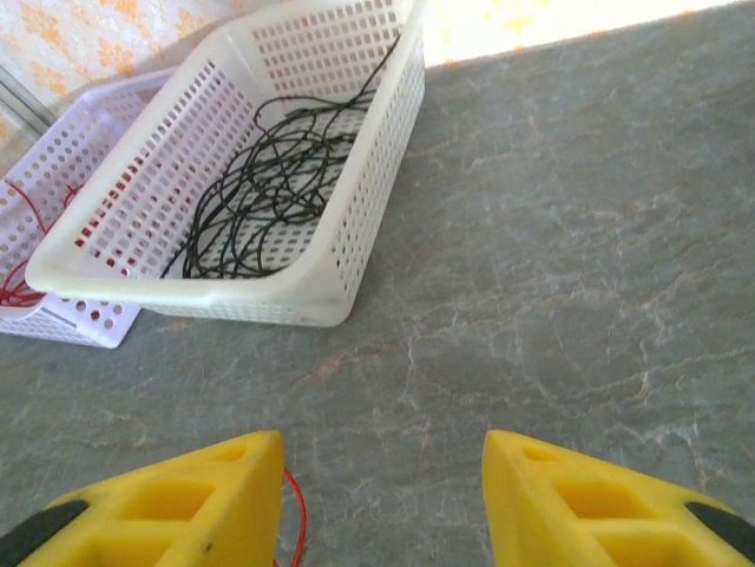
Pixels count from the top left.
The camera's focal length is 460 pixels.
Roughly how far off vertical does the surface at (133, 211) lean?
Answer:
16 deg
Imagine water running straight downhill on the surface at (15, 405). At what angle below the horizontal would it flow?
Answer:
0 deg
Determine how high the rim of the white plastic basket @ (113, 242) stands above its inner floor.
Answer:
3.9 inches
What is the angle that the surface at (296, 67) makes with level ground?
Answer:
75 deg
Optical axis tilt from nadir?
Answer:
41 deg
